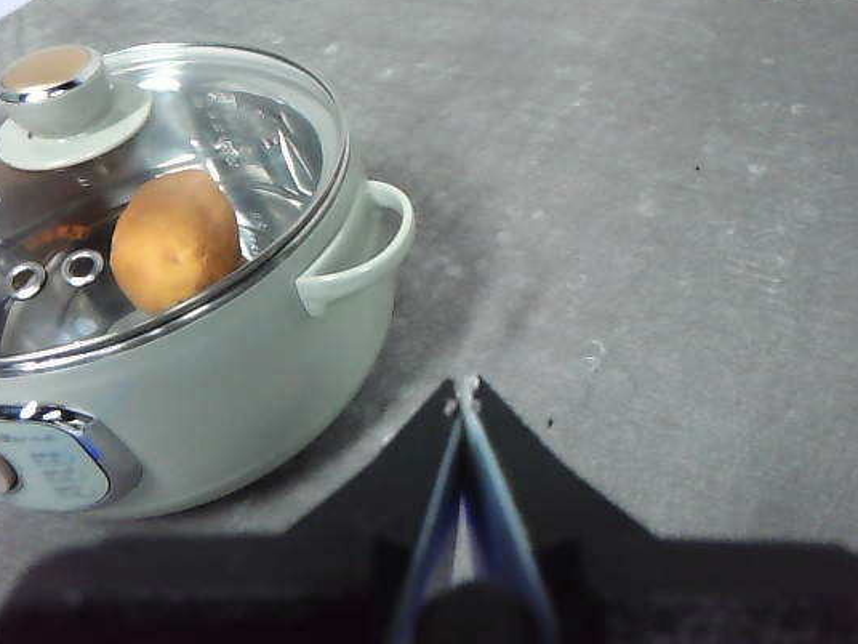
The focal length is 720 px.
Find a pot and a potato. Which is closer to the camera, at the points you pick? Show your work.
Pot: at (181, 358), depth ≈ 28.9 cm
Potato: at (176, 237), depth ≈ 36.9 cm
Compare the depths: 28.9 < 36.9
Closer to the camera: pot
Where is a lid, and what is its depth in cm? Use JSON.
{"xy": [77, 128], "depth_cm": 31.8}
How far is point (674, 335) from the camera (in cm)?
41.6
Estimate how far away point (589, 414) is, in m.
0.385
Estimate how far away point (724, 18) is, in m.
0.666
